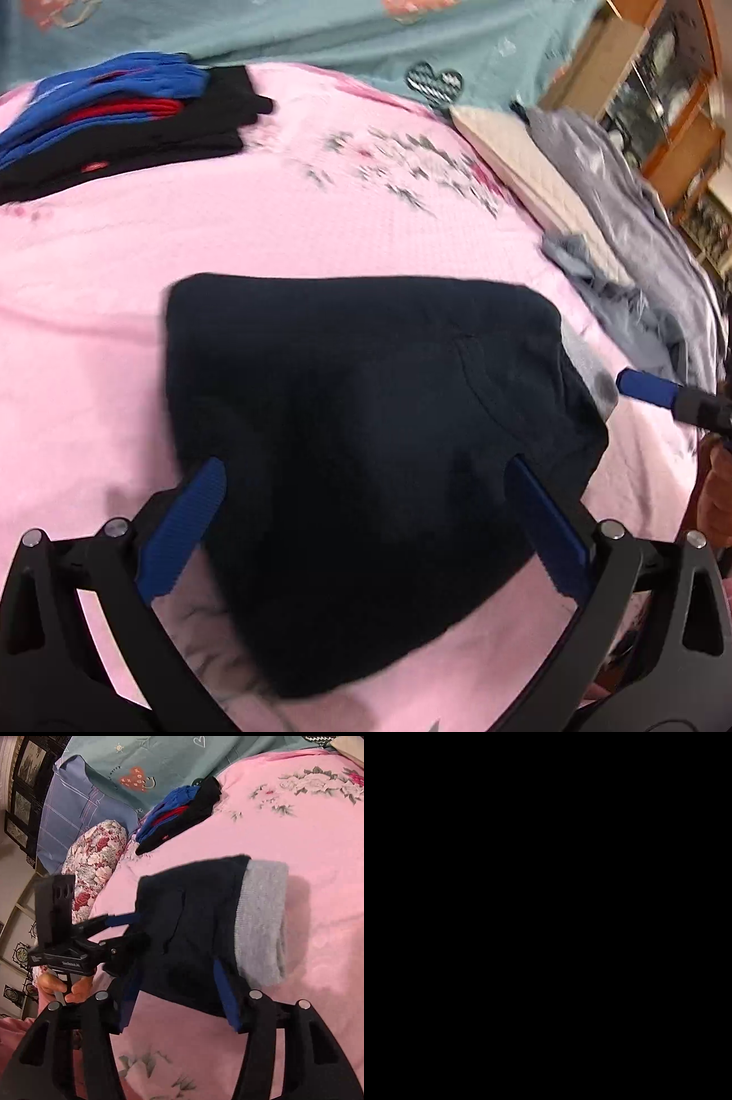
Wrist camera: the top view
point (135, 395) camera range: 0.147 metres
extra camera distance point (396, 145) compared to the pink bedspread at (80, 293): 0.263 metres
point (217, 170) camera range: 0.259 metres
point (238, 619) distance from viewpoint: 0.102 metres
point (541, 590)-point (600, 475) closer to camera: Point (541, 590)
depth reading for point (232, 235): 0.228 metres
